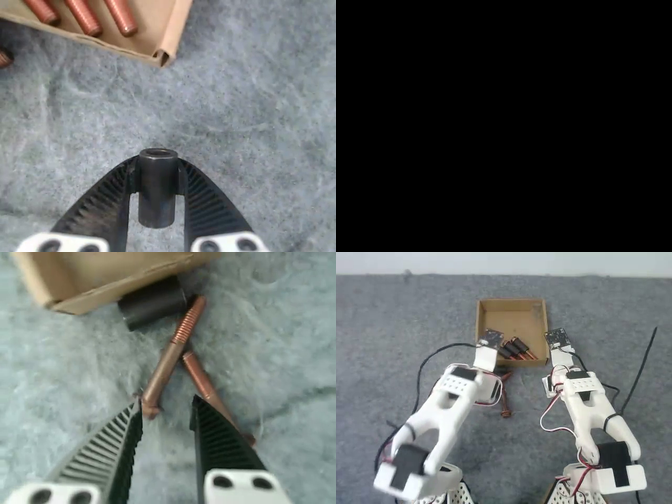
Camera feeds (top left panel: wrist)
[INFO] range to the surface at [131, 220]: 130 mm
[INFO] range to the black sleeve at [156, 195]: 109 mm
[INFO] range to the surface at [248, 219]: 132 mm
[INFO] range to the surface at [283, 28]: 130 mm
[INFO] range to the surface at [215, 51]: 128 mm
[INFO] range to the surface at [8, 223]: 127 mm
[INFO] depth at the surface at [252, 31]: 129 mm
[INFO] depth reading for the surface at [89, 167]: 127 mm
